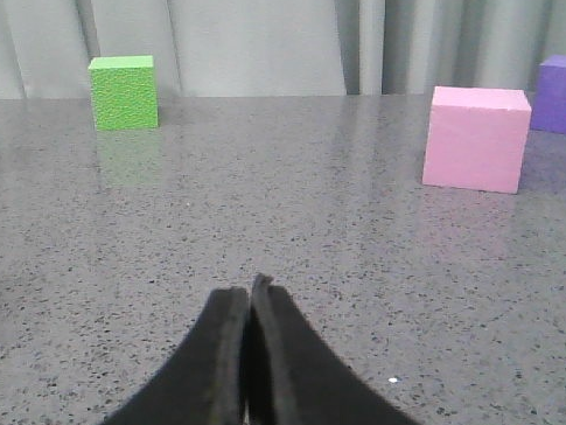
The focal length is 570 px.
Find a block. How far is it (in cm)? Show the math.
Position in the image: (477, 130)
Edge pixels: (471, 188), (482, 89)
Span in pixels = √((482 − 471)² + (188 − 89)²) = 100 px
Real span ≈ 7.4 cm
Depth = focal length × real span / span in pixels = 570 × 7.4 / 100 = 42.2 cm
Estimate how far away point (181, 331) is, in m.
0.261
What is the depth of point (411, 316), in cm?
26.8
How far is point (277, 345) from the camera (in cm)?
8.8
